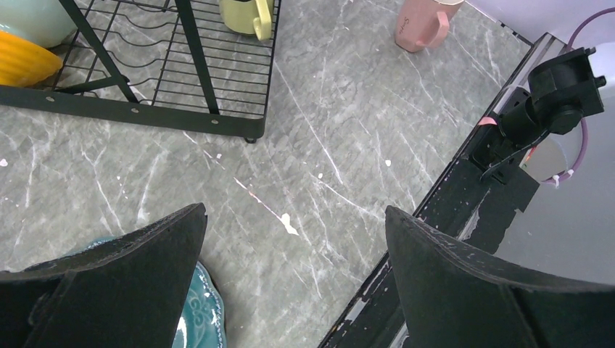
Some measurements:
The pink handle: left or right of the hand? Reply in plain English.
Answer:
The pink handle? right.
how far do the fingers have to go forward to get to the pale yellow mug
Reply in plain English.
Answer:
I'd say 0.379 meters.
How much further along its pointing direction must the tool tip go to reach the level of the orange-yellow bowl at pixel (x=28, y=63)? Reply in plain English.
Answer:
I'd say 0.243 meters.
